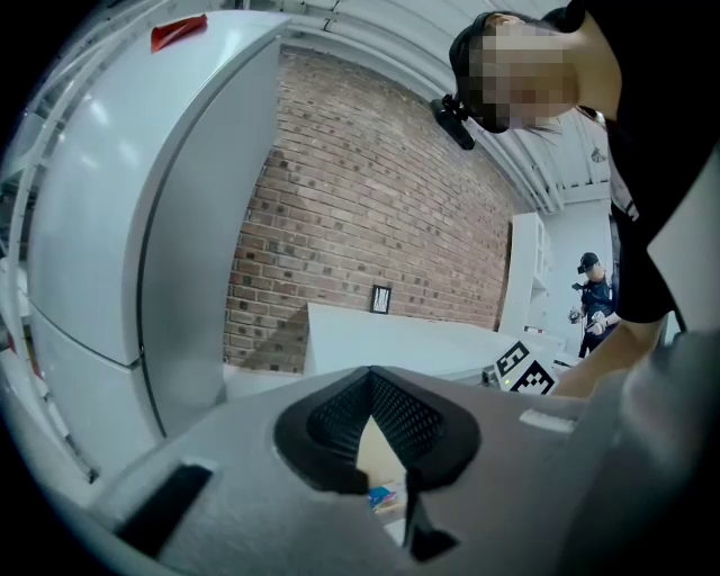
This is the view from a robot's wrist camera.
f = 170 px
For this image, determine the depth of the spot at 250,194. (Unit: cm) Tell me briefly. From where the picture was taken, the spot at 250,194 is about 58.8 cm away.
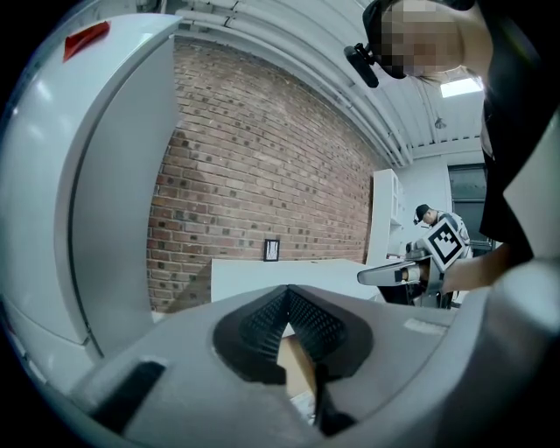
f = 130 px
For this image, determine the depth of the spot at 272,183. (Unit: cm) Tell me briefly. From where the picture was taken, the spot at 272,183 is about 89.9 cm away.
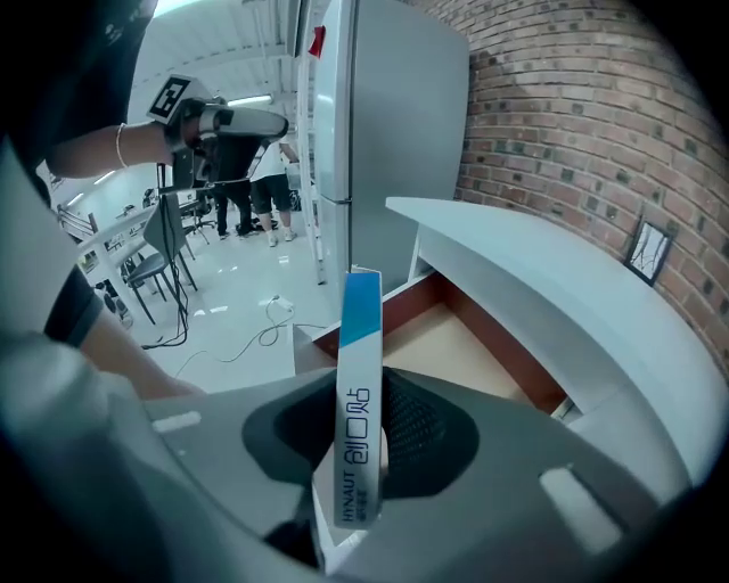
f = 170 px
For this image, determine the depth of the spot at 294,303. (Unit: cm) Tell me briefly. From where the picture was taken, the spot at 294,303 is about 115.1 cm away.
